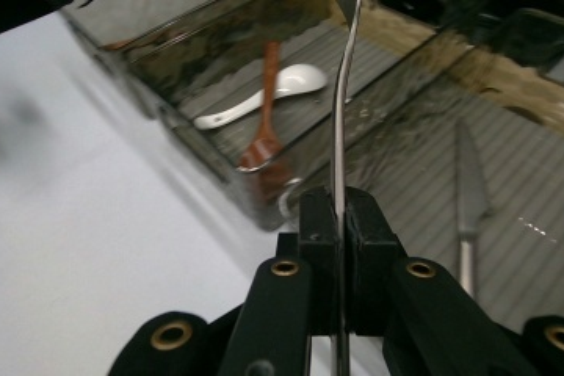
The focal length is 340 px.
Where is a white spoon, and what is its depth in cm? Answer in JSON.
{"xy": [303, 79], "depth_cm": 32.7}
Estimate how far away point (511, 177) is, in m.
0.263
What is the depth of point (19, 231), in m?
0.273
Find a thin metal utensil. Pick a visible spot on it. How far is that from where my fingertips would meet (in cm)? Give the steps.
Where the fingertips would meet: at (325, 208), depth ≈ 11.2 cm
Thin metal utensil: at (473, 206), depth ≈ 25.0 cm
Forward = object depth − fingertip depth = 25.0 − 11.2 = 13.8 cm
Right of the fingertips ≈ 12.0 cm
Down from the fingertips ≈ 0.7 cm
Distance = √(forward² + right² + down²) = √(13.8² + 12.0² + 0.7²) = 18.3 cm
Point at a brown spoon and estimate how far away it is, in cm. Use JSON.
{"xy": [270, 177], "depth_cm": 20.6}
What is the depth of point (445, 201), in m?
0.256
